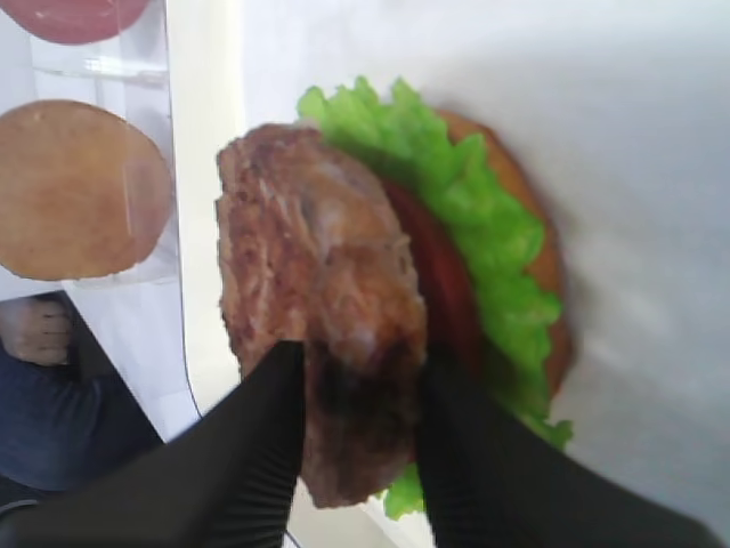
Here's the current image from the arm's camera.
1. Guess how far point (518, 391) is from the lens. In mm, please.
115
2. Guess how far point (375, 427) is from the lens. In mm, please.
106
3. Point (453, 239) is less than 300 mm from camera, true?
Yes.
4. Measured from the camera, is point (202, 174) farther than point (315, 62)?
Yes.
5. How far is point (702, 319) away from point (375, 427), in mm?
64
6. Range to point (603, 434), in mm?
124
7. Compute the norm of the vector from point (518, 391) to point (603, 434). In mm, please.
26
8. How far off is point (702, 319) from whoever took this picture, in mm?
103
